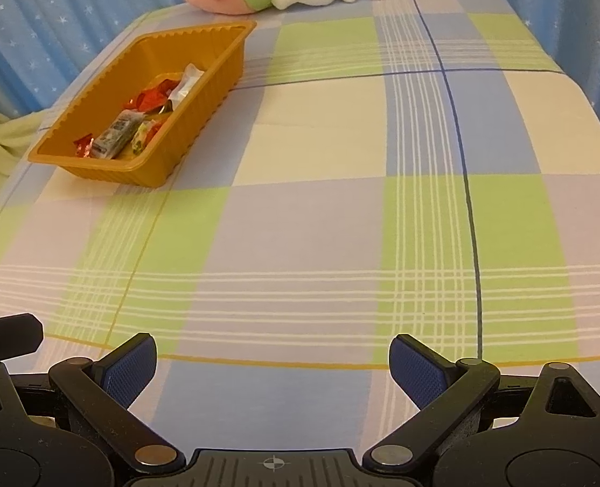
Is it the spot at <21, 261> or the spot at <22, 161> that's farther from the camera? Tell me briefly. the spot at <22, 161>
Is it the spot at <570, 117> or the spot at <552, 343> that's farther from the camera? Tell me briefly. the spot at <570, 117>
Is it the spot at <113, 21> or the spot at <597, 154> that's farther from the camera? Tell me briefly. the spot at <113, 21>
